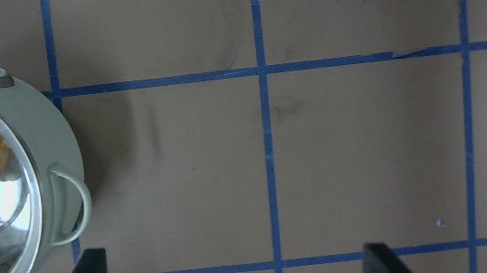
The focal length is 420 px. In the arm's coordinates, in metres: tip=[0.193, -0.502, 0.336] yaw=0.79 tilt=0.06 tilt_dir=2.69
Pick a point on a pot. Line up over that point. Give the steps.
Pot: pixel (52, 144)
Going straight down, the gripper lands at: (217, 137)
Offset right in the picture ≈ -0.163 m
Offset up in the picture ≈ 0.009 m
Picture right, in the arm's axes = (cos(yaw), sin(yaw)) = (cos(0.79), sin(0.79)) = (0.704, 0.710)
Picture up, in the arm's axes = (-sin(yaw), cos(yaw)) = (-0.710, 0.704)
Move = offset right * picture right + offset up * picture up = -0.163 * (0.704, 0.710) + 0.009 * (-0.710, 0.704) = (-0.121, -0.109) m
Goal = tip + move = (0.193, -0.502) + (-0.121, -0.109) = (0.072, -0.611) m
Distance to move = sqrt((-0.121)^2 + (-0.109)^2) = 0.163 m
Already lined up (within 0.02 m)? 0.163 >= 0.02, so no
